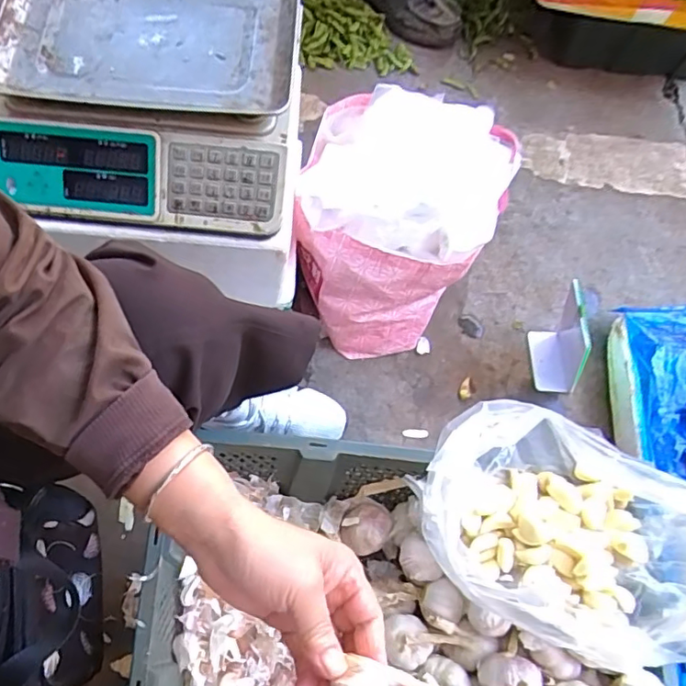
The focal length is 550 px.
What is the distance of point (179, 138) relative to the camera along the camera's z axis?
62.1cm

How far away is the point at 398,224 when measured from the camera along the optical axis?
2.467 feet

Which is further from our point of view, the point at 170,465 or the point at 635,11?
the point at 635,11

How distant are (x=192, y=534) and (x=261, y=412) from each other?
1.432ft

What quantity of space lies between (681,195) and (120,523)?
3.991 feet

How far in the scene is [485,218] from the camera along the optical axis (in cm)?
78.9

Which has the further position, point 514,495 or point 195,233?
point 195,233

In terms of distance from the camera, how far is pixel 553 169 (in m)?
1.229

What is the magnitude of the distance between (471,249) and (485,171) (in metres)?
0.104

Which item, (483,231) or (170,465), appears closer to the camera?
(170,465)

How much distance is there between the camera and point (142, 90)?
2.024 ft

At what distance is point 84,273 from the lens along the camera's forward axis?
335 mm

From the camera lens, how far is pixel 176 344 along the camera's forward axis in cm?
37.4

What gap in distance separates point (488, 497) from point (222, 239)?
0.405m

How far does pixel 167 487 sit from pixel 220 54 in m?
0.544

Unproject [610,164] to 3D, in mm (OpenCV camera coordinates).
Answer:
(512, -335, 1264)

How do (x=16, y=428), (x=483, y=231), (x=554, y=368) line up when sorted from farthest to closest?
1. (x=554, y=368)
2. (x=483, y=231)
3. (x=16, y=428)

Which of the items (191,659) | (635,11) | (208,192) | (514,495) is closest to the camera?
(191,659)

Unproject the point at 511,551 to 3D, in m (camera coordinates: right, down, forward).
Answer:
(0.153, 0.196, 0.520)

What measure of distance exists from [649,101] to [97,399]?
1.425m

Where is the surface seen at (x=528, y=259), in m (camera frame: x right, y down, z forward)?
(0.321, -0.138, 1.098)

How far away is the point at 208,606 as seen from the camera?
0.509 m

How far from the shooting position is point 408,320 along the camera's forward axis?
0.891 metres
